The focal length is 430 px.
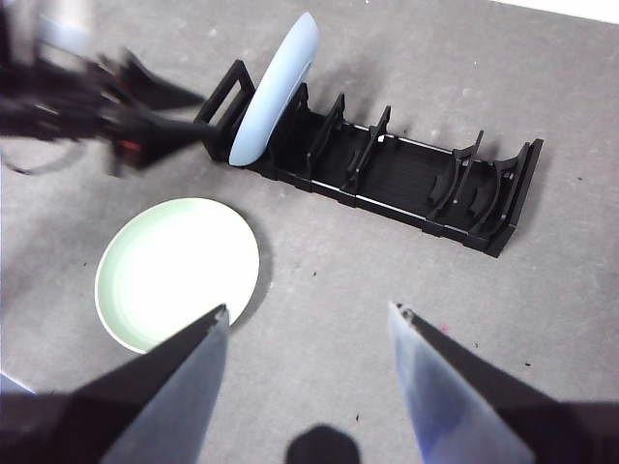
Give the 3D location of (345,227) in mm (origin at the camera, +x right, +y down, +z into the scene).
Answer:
(36, -4, 549)

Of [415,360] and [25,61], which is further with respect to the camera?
[25,61]

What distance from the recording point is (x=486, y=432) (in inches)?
3.11

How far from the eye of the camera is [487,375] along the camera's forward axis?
9.0 cm

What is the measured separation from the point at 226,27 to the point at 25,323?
21.12 inches

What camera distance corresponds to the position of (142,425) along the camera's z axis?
0.247 feet

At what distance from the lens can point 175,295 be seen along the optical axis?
1.755ft

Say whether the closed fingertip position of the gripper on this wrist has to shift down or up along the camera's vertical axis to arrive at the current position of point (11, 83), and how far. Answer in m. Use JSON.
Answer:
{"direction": "up", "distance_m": 0.142}

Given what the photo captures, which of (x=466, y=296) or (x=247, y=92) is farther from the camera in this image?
(x=247, y=92)

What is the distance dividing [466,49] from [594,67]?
17.4 cm

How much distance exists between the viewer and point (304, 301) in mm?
514

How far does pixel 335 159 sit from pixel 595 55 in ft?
1.31

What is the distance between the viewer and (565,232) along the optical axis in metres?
0.51

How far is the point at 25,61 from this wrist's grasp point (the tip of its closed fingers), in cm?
35.2

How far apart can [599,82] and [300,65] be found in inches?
16.83

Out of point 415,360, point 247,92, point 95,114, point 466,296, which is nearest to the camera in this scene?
point 415,360

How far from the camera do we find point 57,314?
21.27 inches

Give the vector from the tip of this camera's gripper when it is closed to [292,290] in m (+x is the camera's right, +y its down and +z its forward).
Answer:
(-0.029, 0.046, 0.387)

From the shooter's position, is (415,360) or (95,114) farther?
(95,114)

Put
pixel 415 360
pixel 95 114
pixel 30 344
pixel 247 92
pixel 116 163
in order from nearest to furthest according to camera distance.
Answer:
pixel 415 360 < pixel 95 114 < pixel 116 163 < pixel 30 344 < pixel 247 92

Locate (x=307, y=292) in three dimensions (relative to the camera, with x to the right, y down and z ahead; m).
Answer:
(-0.012, 0.074, 0.518)

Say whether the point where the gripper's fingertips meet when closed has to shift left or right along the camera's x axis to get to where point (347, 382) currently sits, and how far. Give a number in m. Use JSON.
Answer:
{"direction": "right", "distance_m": 0.033}

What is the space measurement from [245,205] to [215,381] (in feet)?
1.57

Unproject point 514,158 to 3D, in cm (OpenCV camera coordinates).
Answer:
(25.3, -9.3, 56.3)

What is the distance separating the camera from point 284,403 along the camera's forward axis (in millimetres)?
466

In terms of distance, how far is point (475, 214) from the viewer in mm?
517

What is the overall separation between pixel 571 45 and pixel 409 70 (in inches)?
9.09
